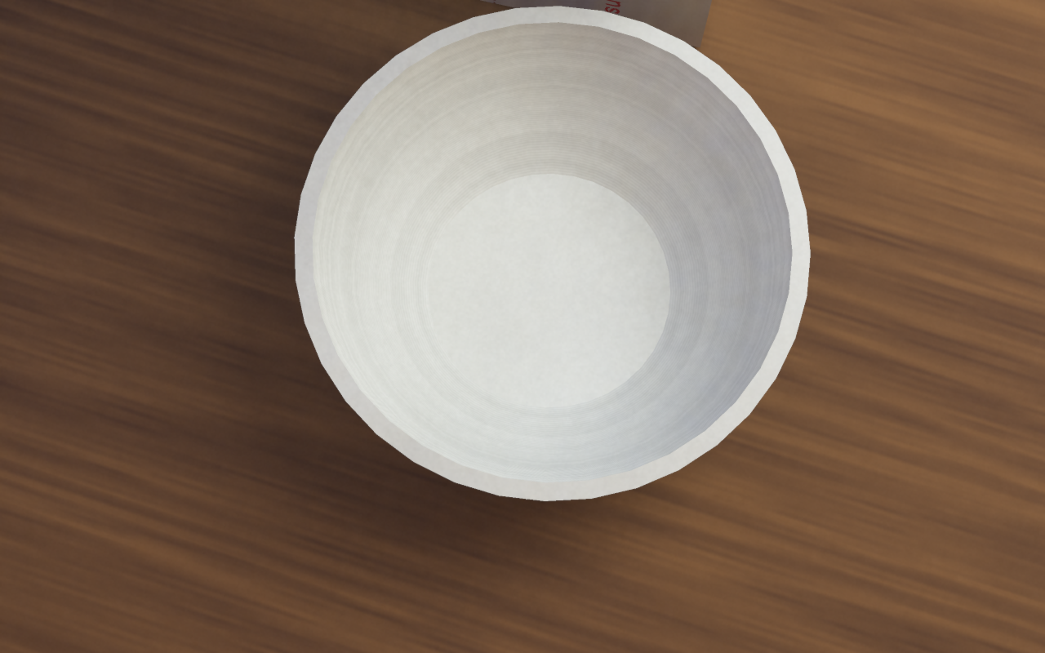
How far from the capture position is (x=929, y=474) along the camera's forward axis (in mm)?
333

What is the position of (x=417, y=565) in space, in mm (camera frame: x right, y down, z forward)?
(-19, 42, 329)

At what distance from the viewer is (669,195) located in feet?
1.108

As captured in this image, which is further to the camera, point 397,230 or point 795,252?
point 397,230

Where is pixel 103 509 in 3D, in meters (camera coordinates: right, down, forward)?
(-0.074, 0.033, 0.331)

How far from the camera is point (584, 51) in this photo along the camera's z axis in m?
0.327

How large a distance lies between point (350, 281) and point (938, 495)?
11.1 cm

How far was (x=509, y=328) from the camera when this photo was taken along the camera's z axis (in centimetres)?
33.6

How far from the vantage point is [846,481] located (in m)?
0.333

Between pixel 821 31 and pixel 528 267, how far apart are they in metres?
0.074

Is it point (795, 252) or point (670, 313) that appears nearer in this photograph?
point (795, 252)

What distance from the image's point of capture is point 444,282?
33.8 centimetres

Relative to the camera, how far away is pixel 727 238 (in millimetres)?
330

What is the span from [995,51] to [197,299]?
157 millimetres

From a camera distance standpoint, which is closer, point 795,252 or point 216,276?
point 795,252

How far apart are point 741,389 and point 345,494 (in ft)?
0.245

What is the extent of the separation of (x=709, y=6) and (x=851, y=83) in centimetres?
3.5

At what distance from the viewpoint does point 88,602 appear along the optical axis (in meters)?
0.327

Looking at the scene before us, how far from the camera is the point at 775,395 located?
33.7 centimetres

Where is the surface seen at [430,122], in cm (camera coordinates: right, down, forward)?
(-1.6, -3.6, 33.1)
